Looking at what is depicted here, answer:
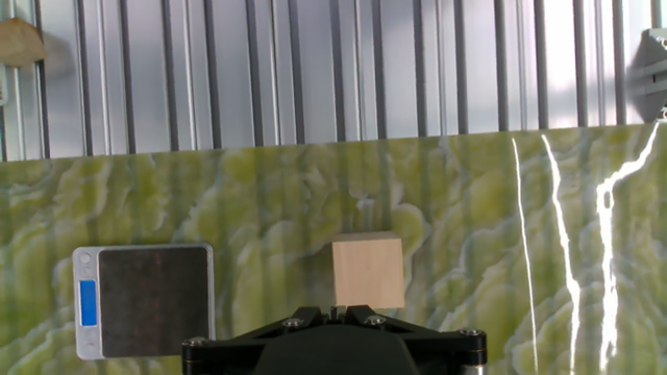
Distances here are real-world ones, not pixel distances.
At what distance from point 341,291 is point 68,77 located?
1.058ft

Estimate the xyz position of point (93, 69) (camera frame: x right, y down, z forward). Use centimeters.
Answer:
(-22.9, -11.7, 44.4)

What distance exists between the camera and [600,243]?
47.2 cm

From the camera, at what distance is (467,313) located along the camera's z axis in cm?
46.7

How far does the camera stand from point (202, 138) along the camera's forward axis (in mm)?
450

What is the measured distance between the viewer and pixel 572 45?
0.466m

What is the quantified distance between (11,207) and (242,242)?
0.711 ft

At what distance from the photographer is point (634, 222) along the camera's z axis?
47.3cm

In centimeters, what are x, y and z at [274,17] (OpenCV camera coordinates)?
(-6.0, -16.9, 45.1)

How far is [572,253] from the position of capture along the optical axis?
1.544ft

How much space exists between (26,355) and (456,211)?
43.5cm

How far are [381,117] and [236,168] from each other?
0.491 ft

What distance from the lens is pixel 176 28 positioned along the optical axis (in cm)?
44.7

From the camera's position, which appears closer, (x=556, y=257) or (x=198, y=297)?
(x=198, y=297)

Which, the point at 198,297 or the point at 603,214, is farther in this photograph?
the point at 603,214

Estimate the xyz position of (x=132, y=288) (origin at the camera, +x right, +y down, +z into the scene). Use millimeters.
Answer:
(-189, 87, 436)

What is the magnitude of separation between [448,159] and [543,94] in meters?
0.114

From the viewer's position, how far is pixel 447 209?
1.519 ft

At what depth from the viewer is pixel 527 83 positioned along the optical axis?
46.5 centimetres

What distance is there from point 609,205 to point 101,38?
20.38 inches
